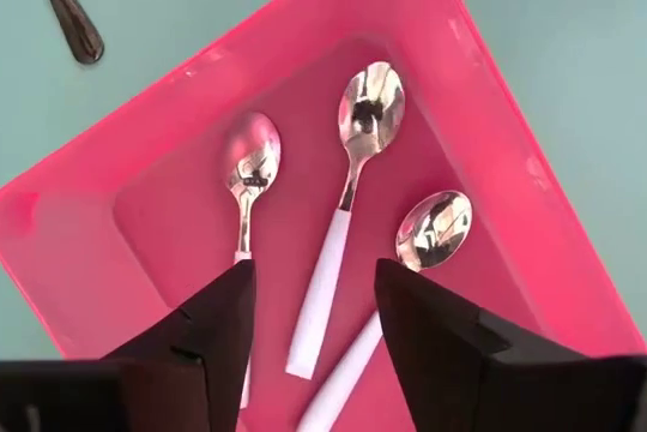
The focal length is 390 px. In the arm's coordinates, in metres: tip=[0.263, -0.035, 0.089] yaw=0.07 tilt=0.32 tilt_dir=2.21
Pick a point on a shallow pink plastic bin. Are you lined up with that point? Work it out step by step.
Shallow pink plastic bin: pixel (113, 221)
Spot straight below the gripper: (339, 242)
Error right in the picture: about -0.119 m
Error up in the picture: about 0.007 m
Picture right, in the arm's axes = (cos(yaw), sin(yaw)) = (cos(0.07), sin(0.07)) = (0.998, 0.070)
Picture up, in the arm's axes = (-sin(yaw), cos(yaw)) = (-0.070, 0.998)
Move = error right * picture right + error up * picture up = -0.119 * (0.998, 0.070) + 0.007 * (-0.070, 0.998) = (-0.119, -0.001) m
New position = tip + move = (0.263, -0.035) + (-0.119, -0.001) = (0.144, -0.036) m
Length of the move = sqrt((-0.119)^2 + (-0.001)^2) = 0.119 m
Lined up (within 0.02 m)? 0.119 >= 0.02, so no
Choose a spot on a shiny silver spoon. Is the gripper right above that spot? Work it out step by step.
Shiny silver spoon: pixel (251, 160)
Spot straight below the gripper: (339, 242)
Error right in the picture: about -0.043 m
Error up in the picture: about 0.039 m
Picture right, in the arm's axes = (cos(yaw), sin(yaw)) = (cos(0.07), sin(0.07)) = (0.998, 0.070)
Picture up, in the arm's axes = (-sin(yaw), cos(yaw)) = (-0.070, 0.998)
Move = error right * picture right + error up * picture up = -0.043 * (0.998, 0.070) + 0.039 * (-0.070, 0.998) = (-0.046, 0.036) m
New position = tip + move = (0.263, -0.035) + (-0.046, 0.036) = (0.217, 0.001) m
Length of the move = sqrt((-0.046)^2 + 0.036^2) = 0.058 m
Lined up (within 0.02 m)? 0.058 >= 0.02, so no
